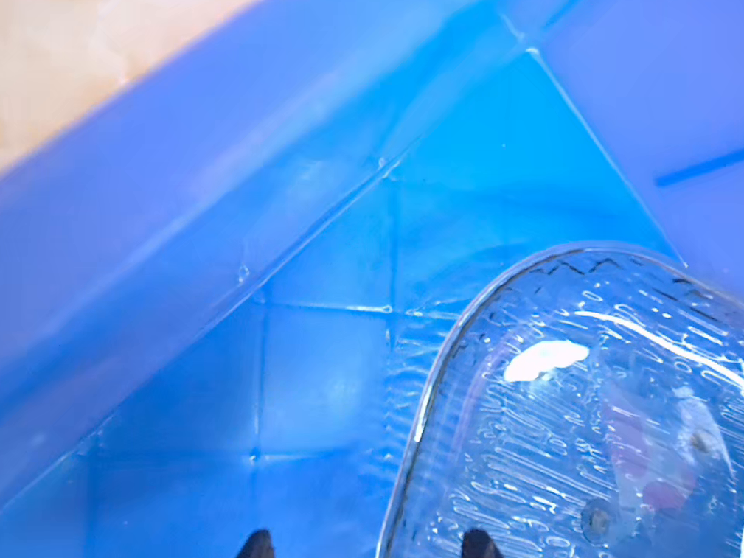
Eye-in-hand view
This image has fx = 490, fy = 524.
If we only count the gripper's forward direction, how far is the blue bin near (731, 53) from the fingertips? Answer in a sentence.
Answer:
Along the gripper's pointing direction, the blue bin near (731, 53) lies ahead of the fingertips by 2.4 in.
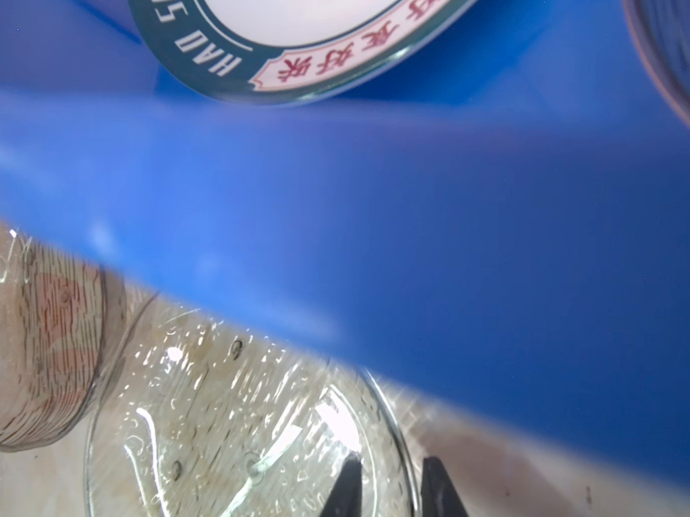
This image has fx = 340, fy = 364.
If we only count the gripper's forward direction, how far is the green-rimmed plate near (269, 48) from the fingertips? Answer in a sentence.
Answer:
Along the gripper's pointing direction, the green-rimmed plate near (269, 48) lies ahead of the fingertips by 3.3 in.
